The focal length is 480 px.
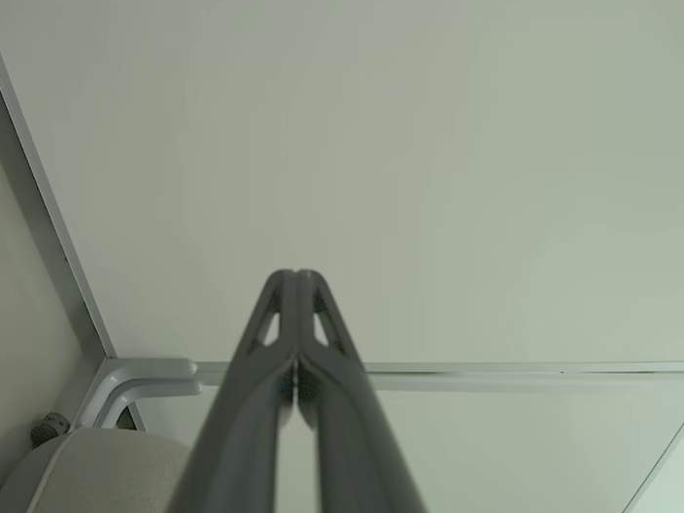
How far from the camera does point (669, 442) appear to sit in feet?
3.341

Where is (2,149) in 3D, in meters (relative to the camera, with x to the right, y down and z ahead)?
(-0.518, -0.166, 0.663)

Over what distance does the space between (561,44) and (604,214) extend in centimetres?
25.6

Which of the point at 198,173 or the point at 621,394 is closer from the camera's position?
the point at 198,173

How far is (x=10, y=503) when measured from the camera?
56.8cm

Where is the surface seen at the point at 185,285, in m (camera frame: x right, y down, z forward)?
(-0.265, 0.048, 0.781)

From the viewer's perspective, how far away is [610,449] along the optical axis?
1.031 meters

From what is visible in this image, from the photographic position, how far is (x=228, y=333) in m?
0.849

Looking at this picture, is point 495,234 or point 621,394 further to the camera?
point 621,394

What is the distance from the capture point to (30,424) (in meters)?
0.725

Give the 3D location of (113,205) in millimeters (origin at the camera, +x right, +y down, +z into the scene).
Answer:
(-346, -79, 685)

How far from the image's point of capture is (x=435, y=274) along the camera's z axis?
77.8cm

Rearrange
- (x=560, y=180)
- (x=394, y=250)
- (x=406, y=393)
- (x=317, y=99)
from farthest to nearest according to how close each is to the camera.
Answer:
(x=406, y=393), (x=394, y=250), (x=560, y=180), (x=317, y=99)

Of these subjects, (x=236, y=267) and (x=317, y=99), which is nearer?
(x=317, y=99)

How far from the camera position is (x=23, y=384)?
0.710 m

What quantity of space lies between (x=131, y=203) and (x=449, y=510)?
1029 mm

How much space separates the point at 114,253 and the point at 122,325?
167mm

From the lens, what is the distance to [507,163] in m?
0.661

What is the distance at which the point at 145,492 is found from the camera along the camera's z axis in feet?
1.944

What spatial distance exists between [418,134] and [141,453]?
58.5cm

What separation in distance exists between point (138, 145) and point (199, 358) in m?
0.434

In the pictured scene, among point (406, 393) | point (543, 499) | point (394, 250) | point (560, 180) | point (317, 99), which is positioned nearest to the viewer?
point (317, 99)

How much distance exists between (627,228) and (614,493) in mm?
737
